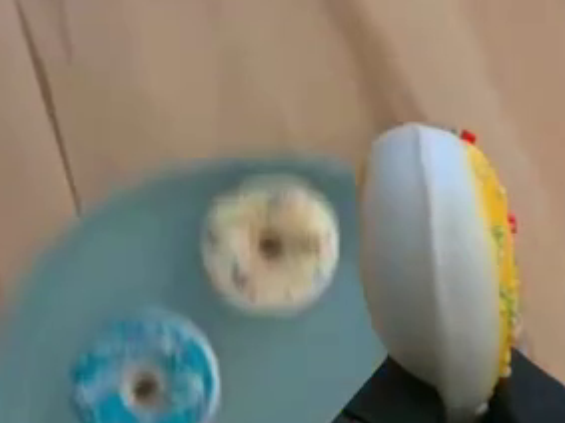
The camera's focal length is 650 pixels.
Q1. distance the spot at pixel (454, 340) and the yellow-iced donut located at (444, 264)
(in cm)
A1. 1.0

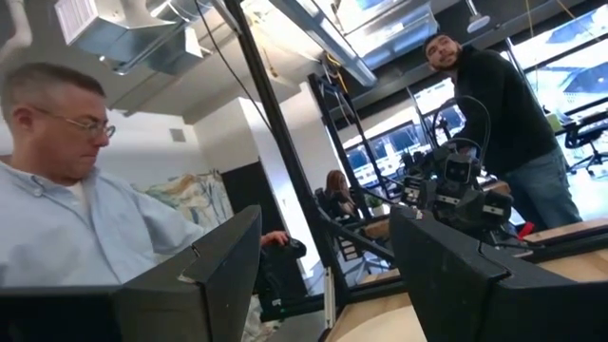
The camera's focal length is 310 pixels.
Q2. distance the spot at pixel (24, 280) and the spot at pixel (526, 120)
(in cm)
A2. 184.9

